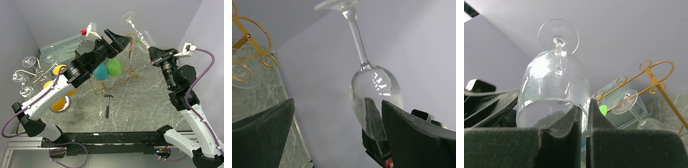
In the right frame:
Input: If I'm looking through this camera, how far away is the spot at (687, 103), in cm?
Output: 57.8 cm
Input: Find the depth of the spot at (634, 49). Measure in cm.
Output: 60.8 cm
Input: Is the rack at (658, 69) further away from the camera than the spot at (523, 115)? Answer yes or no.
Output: yes
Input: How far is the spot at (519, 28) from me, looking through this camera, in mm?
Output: 844 mm
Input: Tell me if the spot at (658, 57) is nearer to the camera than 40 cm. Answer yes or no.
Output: no
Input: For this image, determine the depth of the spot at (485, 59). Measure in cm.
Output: 83.7 cm
